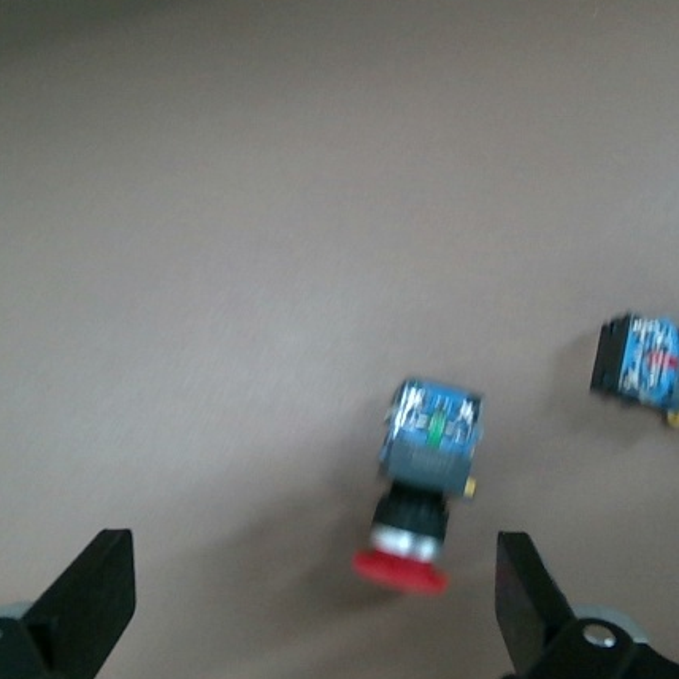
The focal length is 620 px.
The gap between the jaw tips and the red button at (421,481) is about 3.4 in.
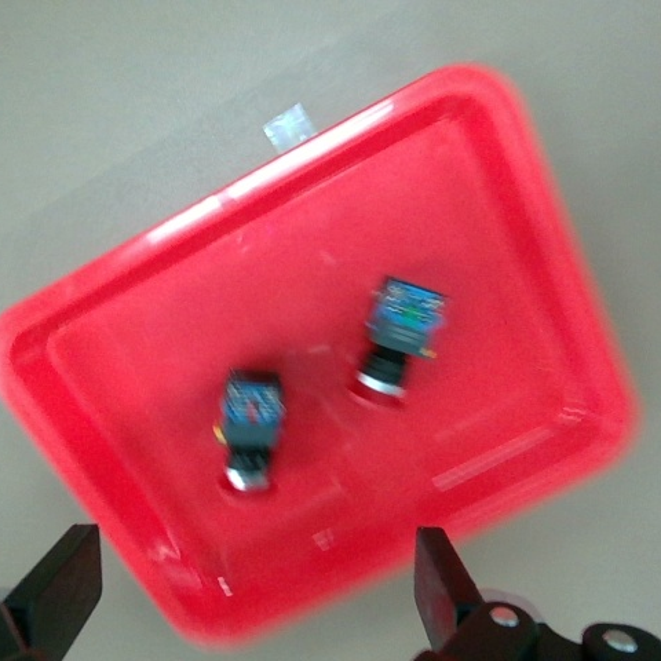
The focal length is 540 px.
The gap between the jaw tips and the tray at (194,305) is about 7.5 in.
